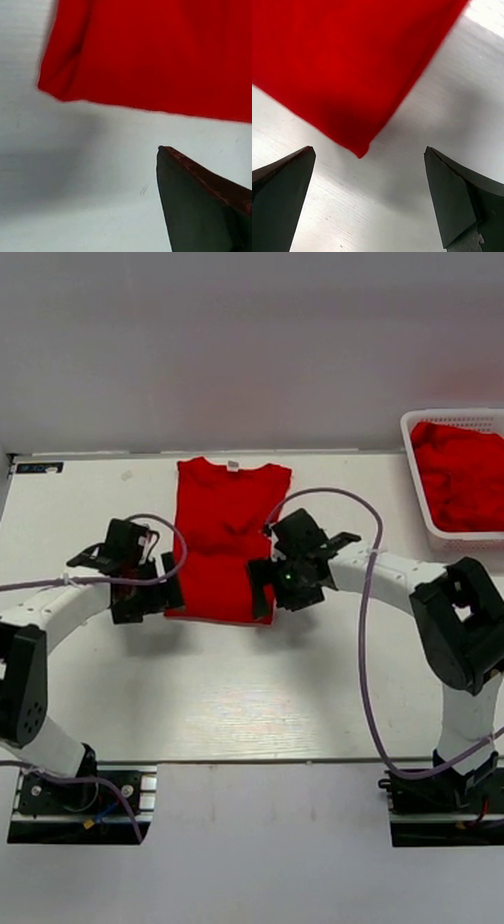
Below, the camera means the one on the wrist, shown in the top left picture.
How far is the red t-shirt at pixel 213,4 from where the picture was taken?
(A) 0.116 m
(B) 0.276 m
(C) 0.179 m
C
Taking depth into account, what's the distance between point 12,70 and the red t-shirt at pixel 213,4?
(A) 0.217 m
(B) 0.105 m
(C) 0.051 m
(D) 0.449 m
B
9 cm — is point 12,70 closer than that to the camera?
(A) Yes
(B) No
B
